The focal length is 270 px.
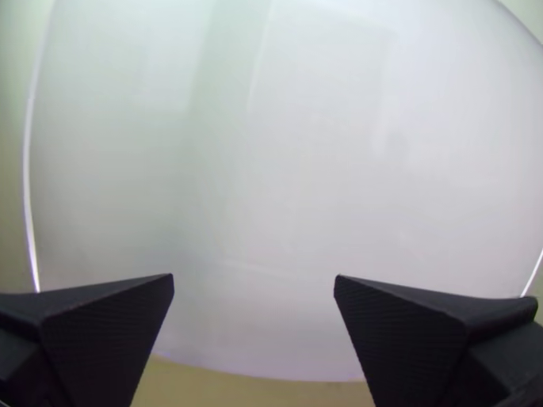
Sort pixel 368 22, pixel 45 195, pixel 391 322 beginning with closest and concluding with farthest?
pixel 391 322 < pixel 368 22 < pixel 45 195

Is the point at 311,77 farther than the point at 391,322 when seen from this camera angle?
Yes

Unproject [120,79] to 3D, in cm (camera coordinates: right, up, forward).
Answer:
(-34.4, 29.4, 52.0)

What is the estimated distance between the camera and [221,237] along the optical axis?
618 mm

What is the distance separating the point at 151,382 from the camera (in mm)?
479

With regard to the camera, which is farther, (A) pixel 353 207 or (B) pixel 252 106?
(A) pixel 353 207

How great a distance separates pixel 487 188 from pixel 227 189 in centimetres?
73.2

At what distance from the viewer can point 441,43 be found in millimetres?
517

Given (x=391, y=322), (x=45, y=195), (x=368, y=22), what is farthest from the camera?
(x=45, y=195)

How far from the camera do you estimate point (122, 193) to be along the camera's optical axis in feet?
1.911

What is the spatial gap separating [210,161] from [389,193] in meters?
0.420

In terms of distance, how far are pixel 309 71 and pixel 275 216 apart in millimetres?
331

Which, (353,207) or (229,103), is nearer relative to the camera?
(229,103)

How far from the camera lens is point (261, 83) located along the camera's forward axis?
54.2 cm

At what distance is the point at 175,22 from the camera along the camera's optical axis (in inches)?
19.48

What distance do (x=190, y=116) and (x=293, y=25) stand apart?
0.306 meters

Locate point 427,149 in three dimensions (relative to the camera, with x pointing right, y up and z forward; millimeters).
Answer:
(386, 135, 588)

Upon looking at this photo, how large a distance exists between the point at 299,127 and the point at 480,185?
1.823 ft

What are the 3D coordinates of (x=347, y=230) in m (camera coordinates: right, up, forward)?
(0.180, -0.062, 0.628)

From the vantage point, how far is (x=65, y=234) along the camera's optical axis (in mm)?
602

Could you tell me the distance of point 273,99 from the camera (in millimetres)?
551

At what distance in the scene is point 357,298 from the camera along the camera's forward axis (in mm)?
91

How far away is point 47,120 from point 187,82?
16.32 inches
